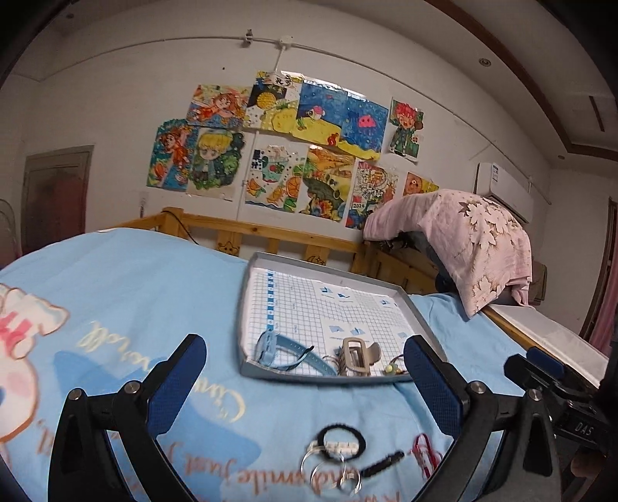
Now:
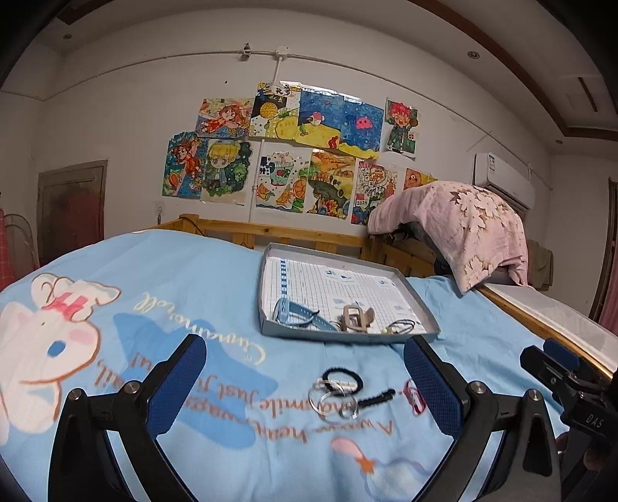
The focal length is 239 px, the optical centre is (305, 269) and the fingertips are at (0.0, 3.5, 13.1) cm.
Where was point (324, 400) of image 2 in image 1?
[319, 469]
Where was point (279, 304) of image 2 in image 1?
[263, 339]
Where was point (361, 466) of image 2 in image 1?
out of view
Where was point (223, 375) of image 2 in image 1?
[190, 441]
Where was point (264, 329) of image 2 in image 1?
[244, 370]
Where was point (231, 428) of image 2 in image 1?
out of view
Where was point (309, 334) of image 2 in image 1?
[300, 378]
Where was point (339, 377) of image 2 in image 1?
[337, 436]
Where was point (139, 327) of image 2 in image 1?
[82, 374]
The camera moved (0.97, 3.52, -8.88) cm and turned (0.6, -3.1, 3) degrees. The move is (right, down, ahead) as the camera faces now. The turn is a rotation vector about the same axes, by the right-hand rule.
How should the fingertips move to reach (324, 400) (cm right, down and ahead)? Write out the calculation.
Same point in image 1: (319, 469)
Lens distortion: too large to triangulate
Depth by eye: about 25.0 cm
Right of the camera: about 2.2 cm
Down from the camera: about 15.4 cm
Offset = (right, down, depth) - fingertips = (2.2, 15.4, 25.0) - (0.0, 3.5, 13.1) = (2.2, 11.9, 11.9) cm
Between the fingers? no
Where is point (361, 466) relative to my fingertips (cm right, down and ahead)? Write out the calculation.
Same point in image 1: out of view, so can't triangulate
Depth by eye: about 15.3 cm
Right of the camera: about 5.0 cm
Down from the camera: about 17.4 cm
Offset = (right, down, depth) - fingertips = (5.0, 17.4, 15.3) - (0.0, 3.5, 13.1) = (5.0, 13.9, 2.2) cm
Between the fingers? no
